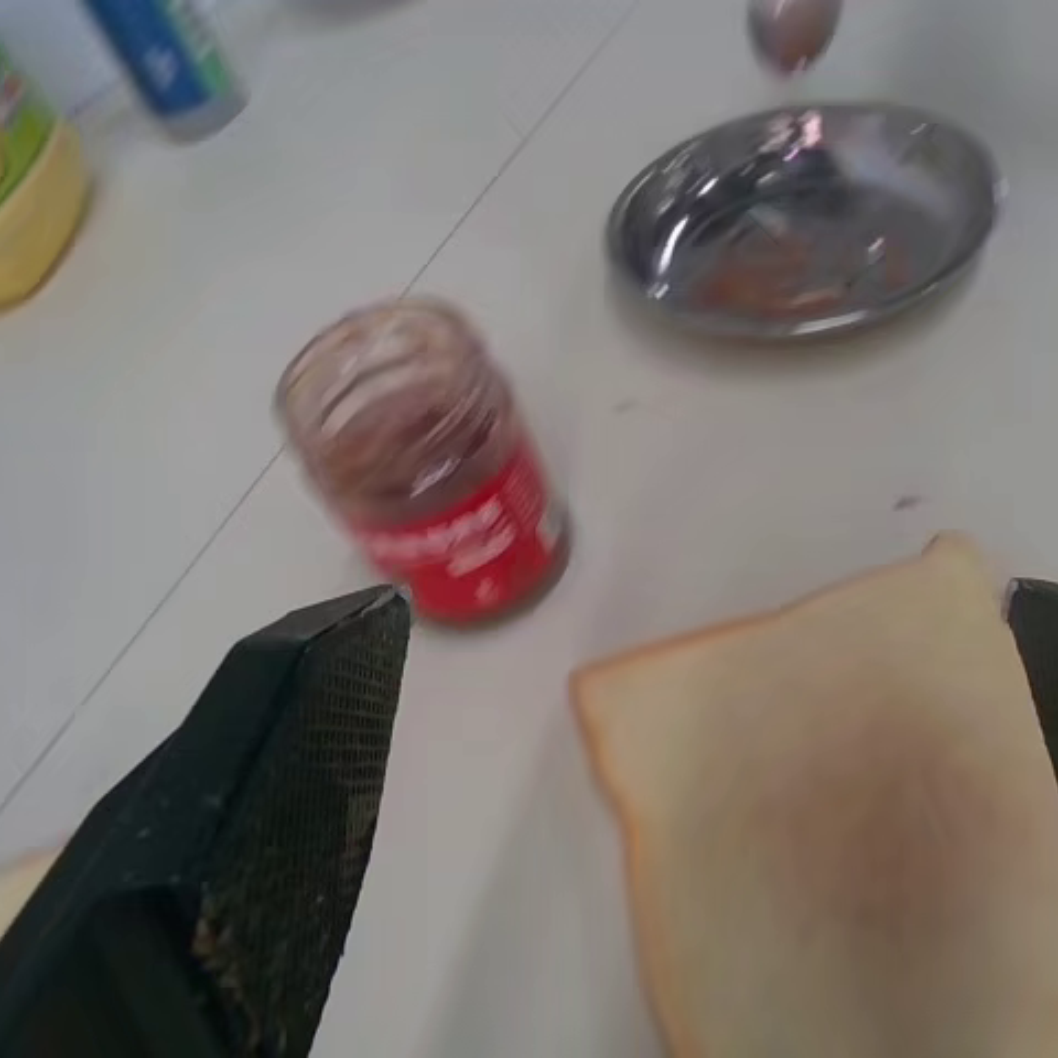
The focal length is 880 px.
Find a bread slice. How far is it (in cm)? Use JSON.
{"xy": [862, 882], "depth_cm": 17.6}
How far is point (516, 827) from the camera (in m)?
0.21
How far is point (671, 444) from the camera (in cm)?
28.0
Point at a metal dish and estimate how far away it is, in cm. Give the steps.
Pixel: (799, 221)
Edge pixels: (610, 243), (1000, 200)
Size in pixels = √((1000 − 610)² + (243 − 200)²) = 392 px
Physical size ≈ 13.4 cm
Distance from the camera = focal length × physical size ÷ size in pixels = 880 × 13.4 ÷ 392 = 30.1 cm
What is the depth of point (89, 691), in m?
0.27
